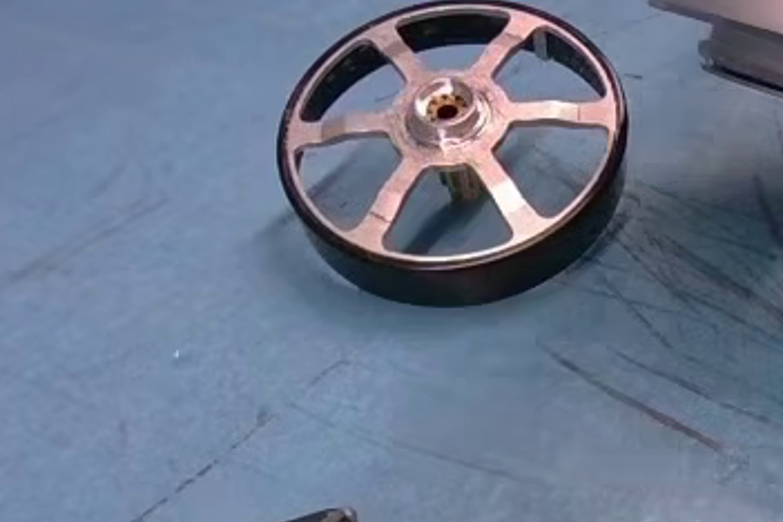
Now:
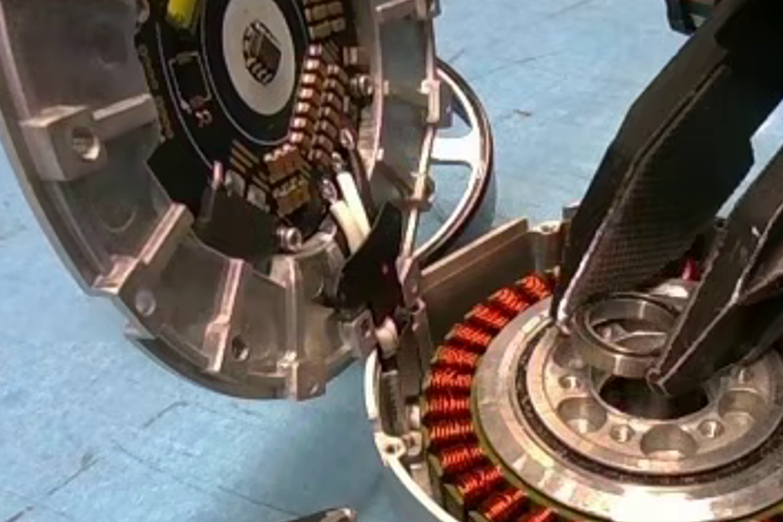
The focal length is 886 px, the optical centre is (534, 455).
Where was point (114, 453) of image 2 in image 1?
[287, 410]
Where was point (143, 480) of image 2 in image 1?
[318, 434]
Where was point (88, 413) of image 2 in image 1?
[256, 373]
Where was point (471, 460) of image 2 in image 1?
moved
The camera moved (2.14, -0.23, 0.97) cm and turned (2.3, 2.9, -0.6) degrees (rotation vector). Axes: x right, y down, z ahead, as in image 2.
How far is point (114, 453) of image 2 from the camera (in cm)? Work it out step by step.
In image 1: (287, 410)
Lens distortion: small
With the camera's turn undone = (287, 410) rotated by (-2.3, -2.9, 0.6) degrees = (239, 442)
Parallax in x = 239 - 114 = 125 px
Pixels from centre = 239 - 534 = -295 px
Depth = (focal length × move right - pixels from centre × move ahead) / parallax = (886 × 2.14 - (-295) × 0.97) / 125 = (1896.04 - (-286.15)) / 125 = 2182.19 / 125 = 17.5 cm
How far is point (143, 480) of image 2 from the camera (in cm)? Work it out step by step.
In image 1: (318, 434)
Lens distortion: small
With the camera's turn undone = (318, 434) rotated by (-2.3, -2.9, 0.6) degrees = (270, 467)
Parallax in x = 270 - 143 = 127 px
Pixels from centre = 270 - 534 = -264 px
Depth = (focal length × move right - pixels from centre × move ahead) / parallax = (886 × 2.14 - (-264) × 0.97) / 127 = (1896.04 - (-256.08)) / 127 = 2152.12 / 127 = 16.9 cm
